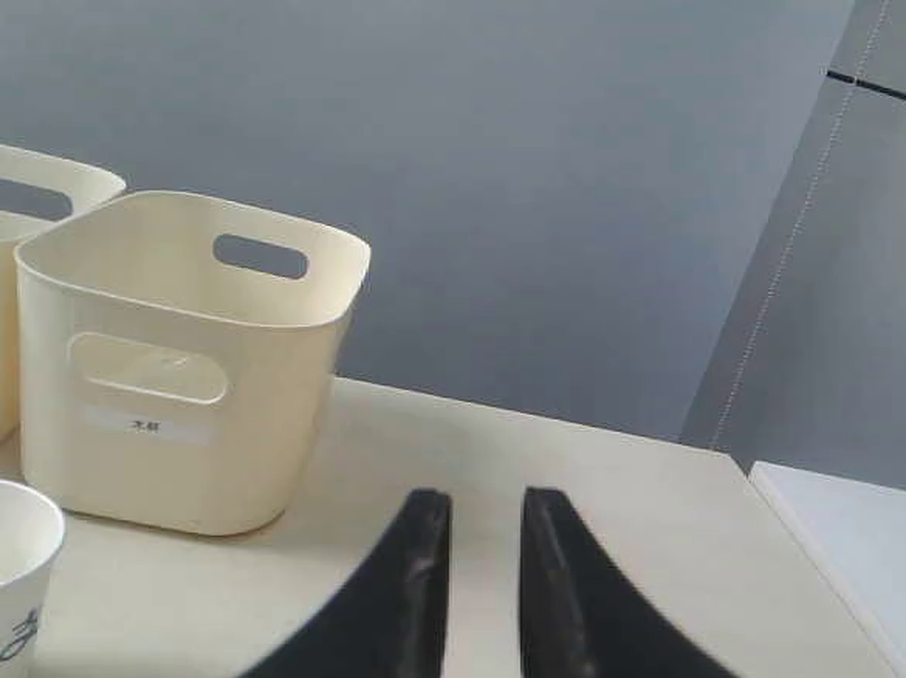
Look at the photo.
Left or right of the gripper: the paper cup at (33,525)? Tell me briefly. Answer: Left, no doubt.
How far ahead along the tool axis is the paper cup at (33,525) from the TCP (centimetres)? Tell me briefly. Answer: 17.8 cm from the fingertips.
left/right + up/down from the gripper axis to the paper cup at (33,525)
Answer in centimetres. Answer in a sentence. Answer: The gripper should go 19.2 cm to the left and 11.6 cm down.
